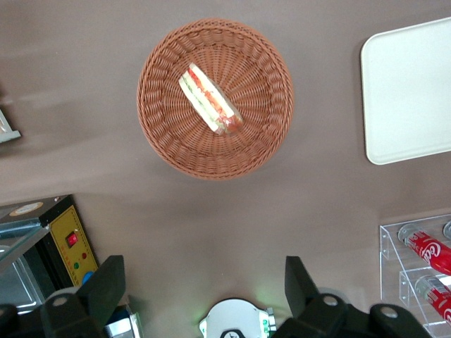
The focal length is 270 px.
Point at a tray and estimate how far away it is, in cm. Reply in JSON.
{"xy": [409, 91], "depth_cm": 55.8}
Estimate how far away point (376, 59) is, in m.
0.54
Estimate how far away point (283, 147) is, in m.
0.59
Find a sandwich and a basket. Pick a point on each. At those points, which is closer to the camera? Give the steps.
Sandwich: pixel (211, 101), depth ≈ 46.0 cm
Basket: pixel (168, 141), depth ≈ 55.8 cm
Depths: 46.0 < 55.8
Closer to the camera: sandwich
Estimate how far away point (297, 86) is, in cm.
55.3
